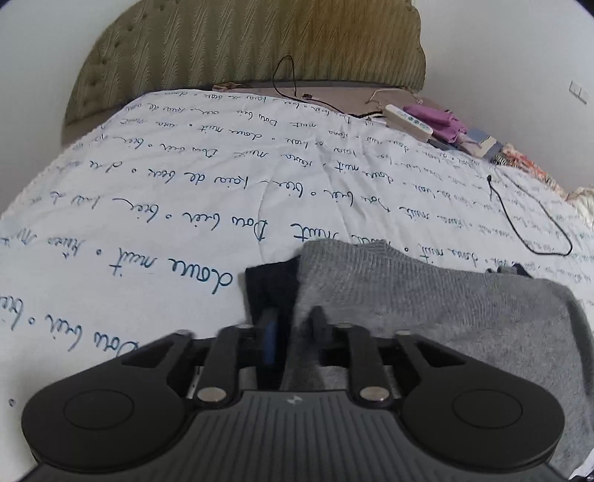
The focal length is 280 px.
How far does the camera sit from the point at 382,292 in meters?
0.19

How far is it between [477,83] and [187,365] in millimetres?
2250

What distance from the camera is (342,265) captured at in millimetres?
201

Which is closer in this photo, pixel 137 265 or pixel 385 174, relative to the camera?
pixel 137 265

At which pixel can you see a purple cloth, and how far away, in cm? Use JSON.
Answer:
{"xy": [438, 121], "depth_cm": 79.6}

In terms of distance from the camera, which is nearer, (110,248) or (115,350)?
(115,350)

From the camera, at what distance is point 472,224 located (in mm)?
338

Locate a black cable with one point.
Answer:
(537,253)

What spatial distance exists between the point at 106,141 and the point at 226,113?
198 mm

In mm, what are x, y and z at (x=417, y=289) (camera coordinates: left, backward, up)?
(-95, -196, -32)

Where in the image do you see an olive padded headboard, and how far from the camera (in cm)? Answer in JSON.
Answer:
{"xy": [260, 41], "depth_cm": 66.7}

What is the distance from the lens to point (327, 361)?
0.10m

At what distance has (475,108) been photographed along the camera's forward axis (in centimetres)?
150.9

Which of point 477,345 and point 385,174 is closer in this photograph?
point 477,345

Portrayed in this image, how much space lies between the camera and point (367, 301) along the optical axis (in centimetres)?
18.1

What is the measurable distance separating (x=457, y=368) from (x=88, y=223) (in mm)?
264

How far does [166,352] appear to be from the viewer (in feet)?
0.26

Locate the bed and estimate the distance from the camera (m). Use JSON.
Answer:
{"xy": [149, 230], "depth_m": 0.212}

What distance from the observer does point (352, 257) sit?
20.9 centimetres

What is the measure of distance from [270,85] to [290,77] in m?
0.12

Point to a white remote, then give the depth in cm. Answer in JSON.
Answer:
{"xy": [408, 122], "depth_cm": 74.5}

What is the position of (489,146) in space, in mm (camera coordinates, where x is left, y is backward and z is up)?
(-944, -1036, 487)
